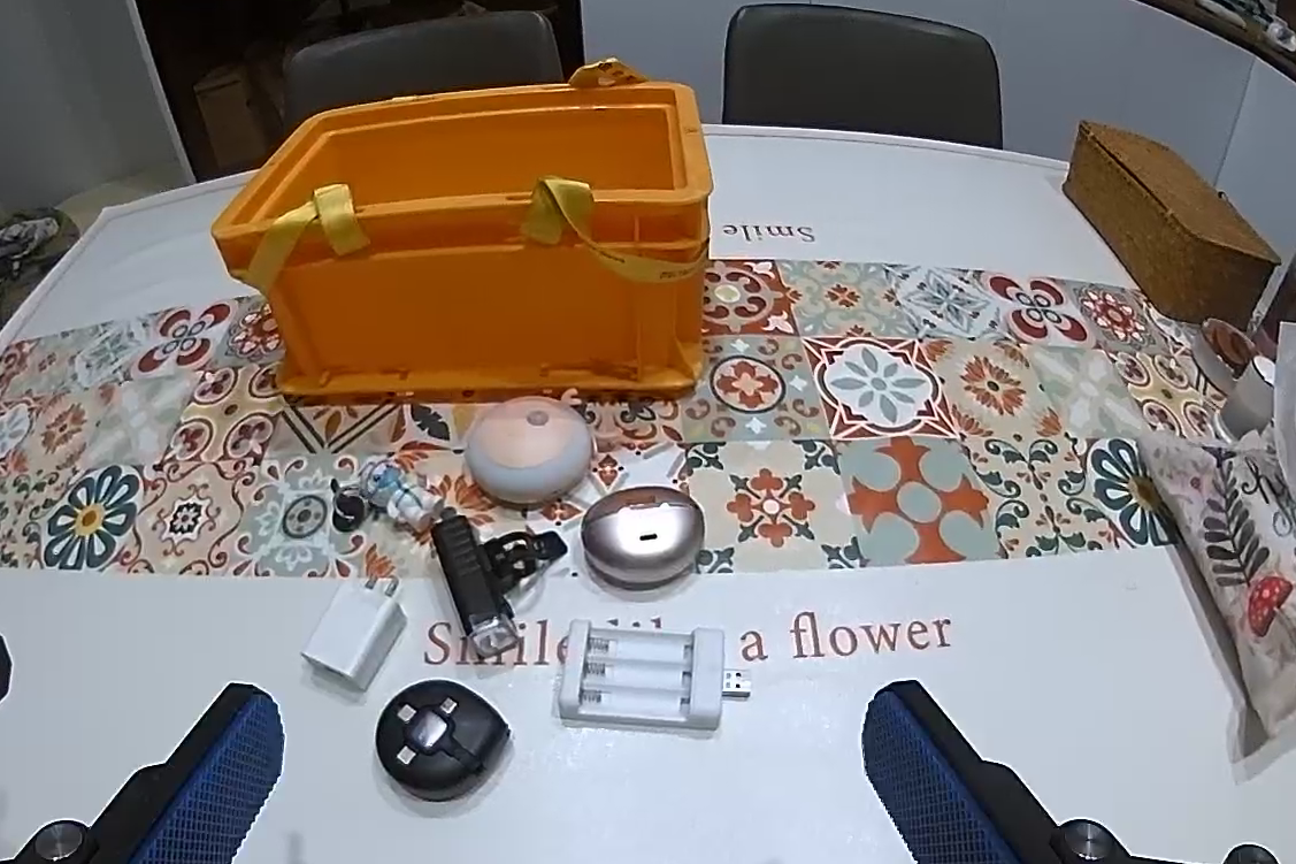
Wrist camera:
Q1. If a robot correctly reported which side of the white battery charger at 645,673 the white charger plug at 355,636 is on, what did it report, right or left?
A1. Left.

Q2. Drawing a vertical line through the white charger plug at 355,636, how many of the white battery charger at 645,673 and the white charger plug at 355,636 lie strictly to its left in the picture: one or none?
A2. None.

